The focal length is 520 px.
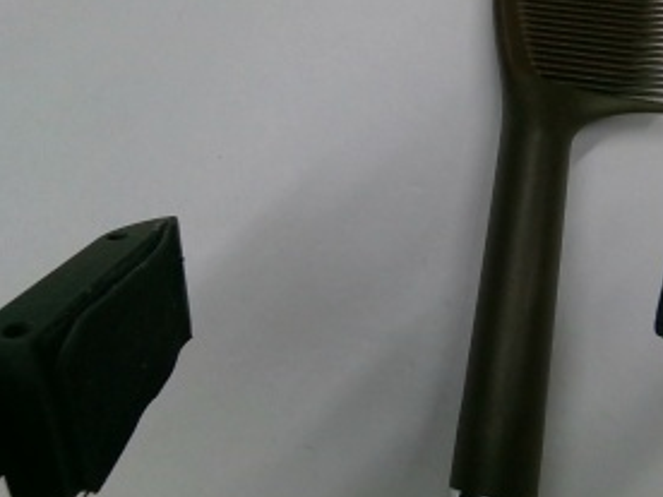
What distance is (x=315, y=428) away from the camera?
0.450 ft

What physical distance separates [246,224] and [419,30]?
83mm

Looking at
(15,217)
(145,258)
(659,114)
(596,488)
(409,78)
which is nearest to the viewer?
(145,258)

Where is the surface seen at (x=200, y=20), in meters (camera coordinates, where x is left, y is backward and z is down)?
(0.045, -0.186, -0.080)

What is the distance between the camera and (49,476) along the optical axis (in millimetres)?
67

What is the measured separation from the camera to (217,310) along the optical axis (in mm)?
153

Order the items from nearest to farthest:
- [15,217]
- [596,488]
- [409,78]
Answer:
[596,488] → [409,78] → [15,217]

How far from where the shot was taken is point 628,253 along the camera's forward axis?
129 millimetres

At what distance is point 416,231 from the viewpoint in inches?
5.71

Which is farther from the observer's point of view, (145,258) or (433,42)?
(433,42)

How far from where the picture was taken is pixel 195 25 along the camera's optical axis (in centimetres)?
18.6

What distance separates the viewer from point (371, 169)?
154 millimetres

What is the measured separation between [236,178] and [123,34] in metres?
0.076

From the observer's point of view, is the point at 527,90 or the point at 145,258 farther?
the point at 527,90

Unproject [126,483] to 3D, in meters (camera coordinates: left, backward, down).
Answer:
(0.054, -0.146, 0.062)

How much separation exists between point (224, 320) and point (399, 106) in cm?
8.2

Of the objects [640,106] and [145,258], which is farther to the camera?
[640,106]

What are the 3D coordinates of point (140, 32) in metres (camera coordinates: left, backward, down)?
(0.067, -0.191, -0.077)

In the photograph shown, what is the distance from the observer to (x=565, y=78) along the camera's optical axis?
0.139m

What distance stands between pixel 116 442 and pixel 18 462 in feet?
0.040

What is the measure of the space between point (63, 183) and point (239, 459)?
10.7 centimetres

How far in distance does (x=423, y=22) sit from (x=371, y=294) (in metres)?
0.090

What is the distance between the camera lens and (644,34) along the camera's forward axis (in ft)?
0.465
